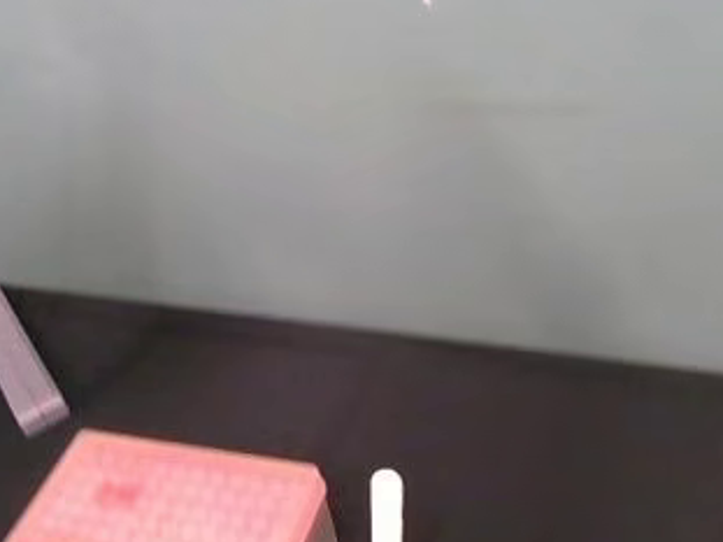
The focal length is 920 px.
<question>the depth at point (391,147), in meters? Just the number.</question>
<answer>0.766</answer>
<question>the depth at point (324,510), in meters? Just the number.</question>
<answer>0.359</answer>
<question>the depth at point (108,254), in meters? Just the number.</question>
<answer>0.980</answer>
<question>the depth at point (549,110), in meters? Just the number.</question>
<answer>0.696</answer>
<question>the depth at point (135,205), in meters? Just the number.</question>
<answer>0.918</answer>
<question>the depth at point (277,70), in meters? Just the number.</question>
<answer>0.756</answer>
